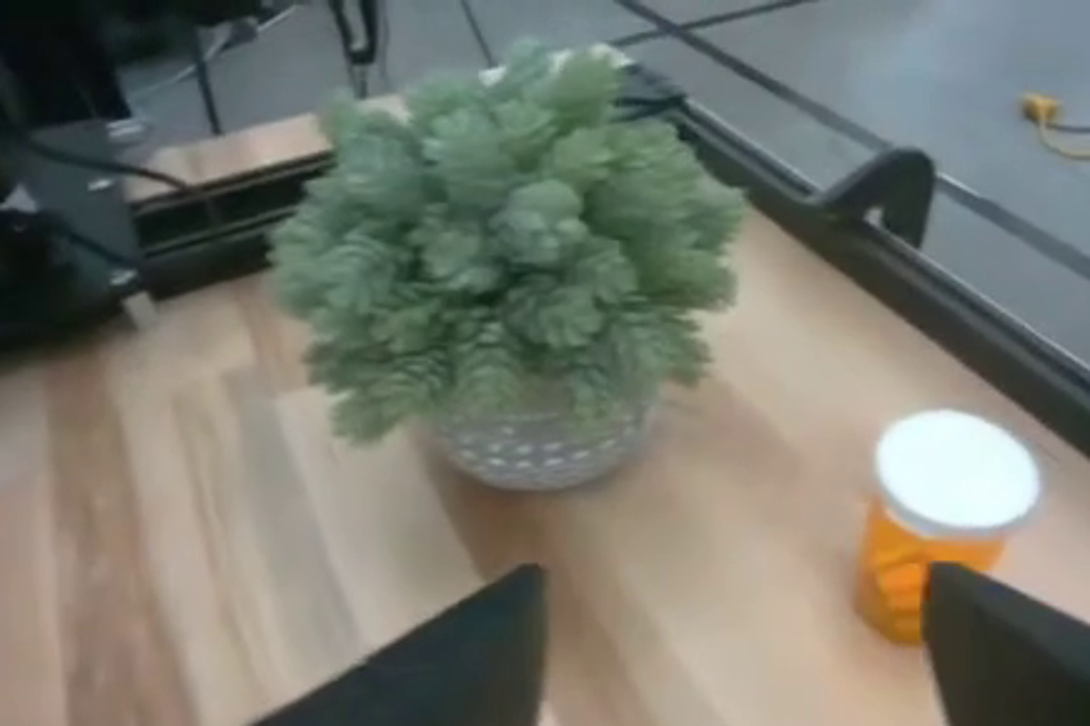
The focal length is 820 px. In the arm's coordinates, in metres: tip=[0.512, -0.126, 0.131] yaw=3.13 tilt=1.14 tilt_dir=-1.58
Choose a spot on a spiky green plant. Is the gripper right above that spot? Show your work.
Spiky green plant: pixel (499, 246)
Where the gripper would land: below the picture
Error right in the picture: about -0.057 m
Error up in the picture: about 0.135 m
Picture right, in the arm's axes = (cos(yaw), sin(yaw)) = (cos(3.13), sin(3.13)) = (-1.000, 0.012)
Picture up, in the arm's axes = (-sin(yaw), cos(yaw)) = (-0.012, -1.000)
Move = error right * picture right + error up * picture up = -0.057 * (-1.000, 0.012) + 0.135 * (-0.012, -1.000) = (0.055, -0.136) m
New position = tip + move = (0.512, -0.126) + (0.055, -0.136) = (0.567, -0.262) m
Length of the move = sqrt(0.055^2 + (-0.136)^2) = 0.147 m
Lined up (within 0.02 m)? 0.147 >= 0.02, so no
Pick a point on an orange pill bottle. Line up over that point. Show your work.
Orange pill bottle: pixel (955, 471)
Where the gripper would land: below the picture
Error right in the picture: about 0.070 m
Error up in the picture: about 0.093 m
Picture right, in the arm's axes = (cos(yaw), sin(yaw)) = (cos(3.13), sin(3.13)) = (-1.000, 0.012)
Picture up, in the arm's axes = (-sin(yaw), cos(yaw)) = (-0.012, -1.000)
Move = error right * picture right + error up * picture up = 0.070 * (-1.000, 0.012) + 0.093 * (-0.012, -1.000) = (-0.071, -0.092) m
New position = tip + move = (0.512, -0.126) + (-0.071, -0.092) = (0.441, -0.218) m
Length of the move = sqrt((-0.071)^2 + (-0.092)^2) = 0.116 m
Lined up already (within 0.02 m)? 0.116 >= 0.02, so no
